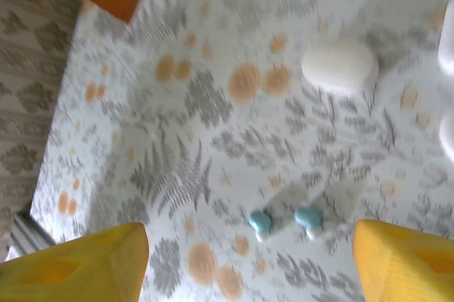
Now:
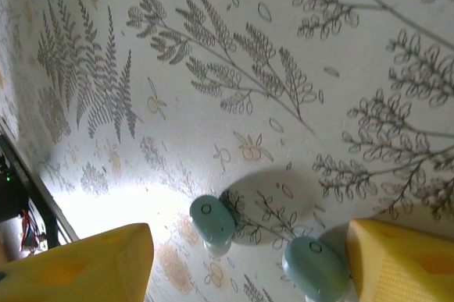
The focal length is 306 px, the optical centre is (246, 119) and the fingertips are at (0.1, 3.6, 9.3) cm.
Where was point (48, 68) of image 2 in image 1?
[139, 183]
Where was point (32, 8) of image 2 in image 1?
[135, 149]
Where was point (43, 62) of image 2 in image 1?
[135, 180]
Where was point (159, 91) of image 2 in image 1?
[228, 172]
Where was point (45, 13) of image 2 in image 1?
[147, 150]
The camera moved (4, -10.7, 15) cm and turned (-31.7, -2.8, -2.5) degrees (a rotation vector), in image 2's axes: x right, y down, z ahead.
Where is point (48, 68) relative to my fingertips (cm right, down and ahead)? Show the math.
Same point in image 1: (139, 183)
Lens distortion: small
With the camera's turn undone = (139, 183) rotated by (31.7, 2.8, 2.5) degrees = (153, 4)
Shift in x = 153 - 48 = 105 px
Pixels from centre = 153 - 246 = -93 px
Depth = (focal length * move right - pixels from centre * move ahead) / shift = (306 * 4 - (-93) * 15) / 105 = (1224 - (-1395)) / 105 = 2619 / 105 = 24.9 cm
Right of the camera ≈ -16.4 cm
Down from the camera ≈ -4.3 cm
Offset = (right, down, depth) - fingertips = (-16.4, -4.3, 24.9) - (0.1, 3.6, 9.3) = (-16.5, -7.9, 15.6) cm
Would closing now pinch that exact spot? no
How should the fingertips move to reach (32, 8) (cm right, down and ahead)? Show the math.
Same point in image 1: (135, 149)
Lens distortion: small
With the camera's turn undone = (135, 149) rotated by (31.7, 2.8, 2.5) degrees = (143, -35)
Shift in x = 143 - 32 = 111 px
Pixels from centre = 143 - 246 = -103 px
Depth = (focal length * move right - pixels from centre * move ahead) / shift = (306 * 4 - (-103) * 15) / 111 = (1224 - (-1545)) / 111 = 2769 / 111 = 24.9 cm
Right of the camera ≈ -17.7 cm
Down from the camera ≈ -9.2 cm
Offset = (right, down, depth) - fingertips = (-17.7, -9.2, 24.9) - (0.1, 3.6, 9.3) = (-17.8, -12.8, 15.6) cm
Would closing now pinch that exact spot? no
